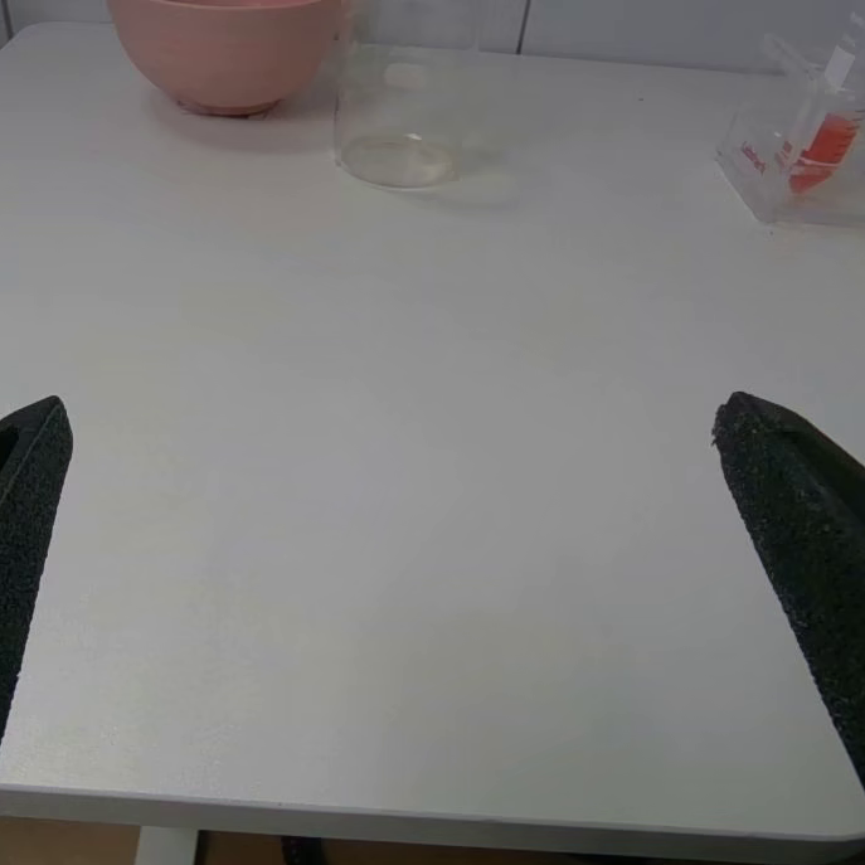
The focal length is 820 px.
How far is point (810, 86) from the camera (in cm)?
43.1
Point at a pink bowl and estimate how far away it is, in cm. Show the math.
Location: (226, 52)
Edges: (130, 57), (322, 57)
Size in the image = 322 - 130 = 192 px
Real size ~ 11.5 cm
Depth = focal length * real size / size in the image = 820 * 11.5 / 192 = 49.1 cm
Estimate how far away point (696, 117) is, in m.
0.54
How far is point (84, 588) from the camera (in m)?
0.26
